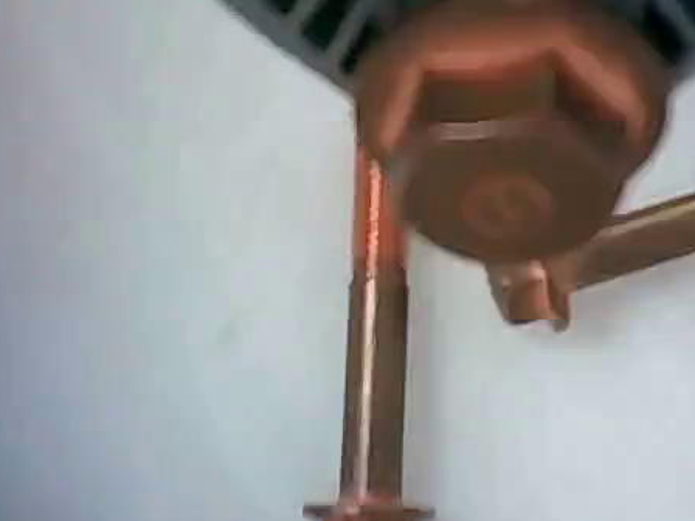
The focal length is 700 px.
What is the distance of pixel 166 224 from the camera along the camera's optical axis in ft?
0.854

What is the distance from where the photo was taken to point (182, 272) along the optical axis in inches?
10.25

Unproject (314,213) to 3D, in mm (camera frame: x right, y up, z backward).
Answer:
(-12, 17, -257)

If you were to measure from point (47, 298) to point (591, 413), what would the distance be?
20.6 centimetres

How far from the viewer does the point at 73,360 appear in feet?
0.863

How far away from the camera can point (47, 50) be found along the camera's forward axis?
260mm

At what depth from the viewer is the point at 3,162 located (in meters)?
0.262

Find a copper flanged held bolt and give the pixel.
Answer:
(512, 152)

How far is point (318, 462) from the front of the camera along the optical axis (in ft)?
0.851

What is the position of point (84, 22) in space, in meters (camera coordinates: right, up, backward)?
(-0.097, 0.088, -0.259)

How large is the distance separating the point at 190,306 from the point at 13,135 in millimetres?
92

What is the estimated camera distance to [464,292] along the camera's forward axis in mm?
255

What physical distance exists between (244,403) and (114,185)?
0.095 metres

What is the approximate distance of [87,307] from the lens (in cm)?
26.2

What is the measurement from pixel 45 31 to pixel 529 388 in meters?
0.221
